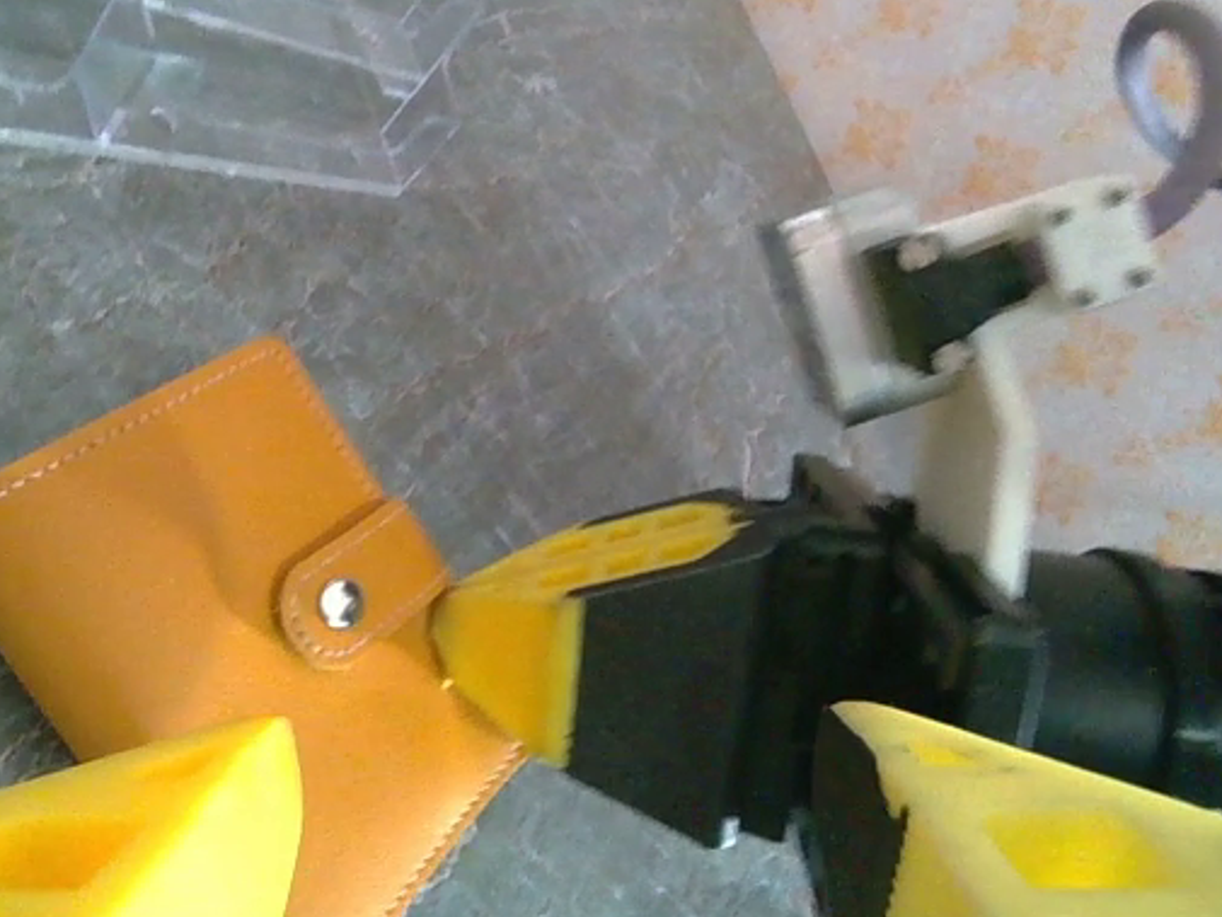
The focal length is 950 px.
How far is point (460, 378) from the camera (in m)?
0.281
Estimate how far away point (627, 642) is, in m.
0.172
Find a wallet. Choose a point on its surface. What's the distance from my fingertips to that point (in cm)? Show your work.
Where the fingertips would meet: pixel (556, 758), depth: about 9.4 cm
Wallet: pixel (194, 562), depth: about 16.5 cm
Ahead = object depth - fingertip depth = 16.5 - 9.4 = 7.1 cm
Right of the fingertips: about -6.2 cm
Down from the fingertips: about -0.8 cm
Distance = sqrt(ahead^2 + right^2 + down^2) = sqrt(7.1^2 + (-6.2)^2 + (-0.8)^2) = 9.5 cm
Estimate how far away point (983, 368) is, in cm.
16.2
